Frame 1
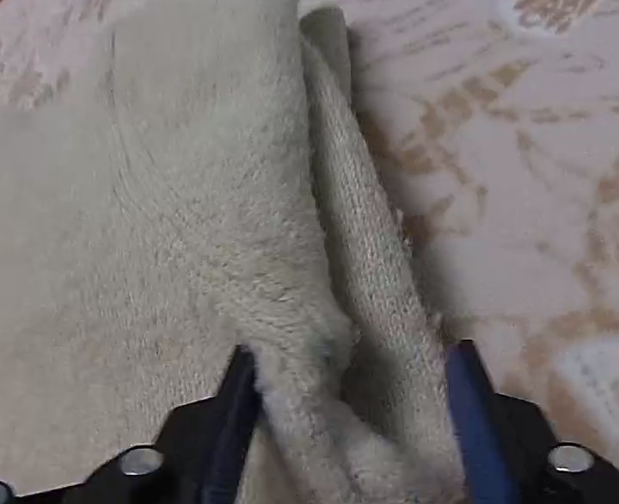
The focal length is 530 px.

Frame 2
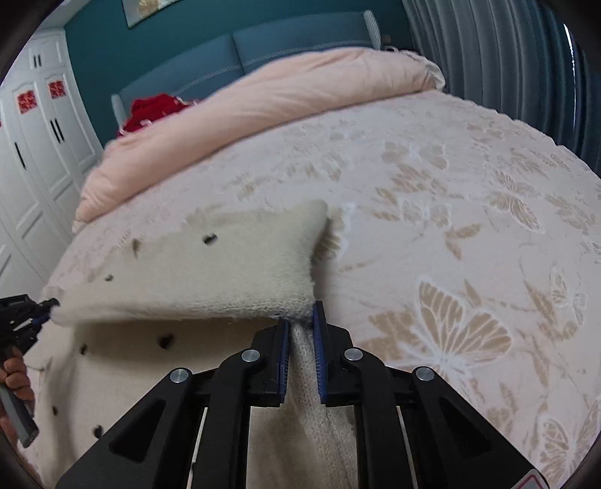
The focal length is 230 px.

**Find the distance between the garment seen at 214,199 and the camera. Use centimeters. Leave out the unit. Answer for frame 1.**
14.7

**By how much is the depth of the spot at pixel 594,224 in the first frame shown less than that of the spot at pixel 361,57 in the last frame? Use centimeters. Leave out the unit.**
65.0

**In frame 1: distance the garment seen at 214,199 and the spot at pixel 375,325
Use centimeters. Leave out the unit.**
5.6

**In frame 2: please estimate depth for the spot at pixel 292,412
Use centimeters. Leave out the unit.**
12.5

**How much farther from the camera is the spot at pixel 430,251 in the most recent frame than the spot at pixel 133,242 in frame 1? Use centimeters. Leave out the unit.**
4.3

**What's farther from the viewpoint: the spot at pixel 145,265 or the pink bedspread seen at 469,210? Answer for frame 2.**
spot at pixel 145,265

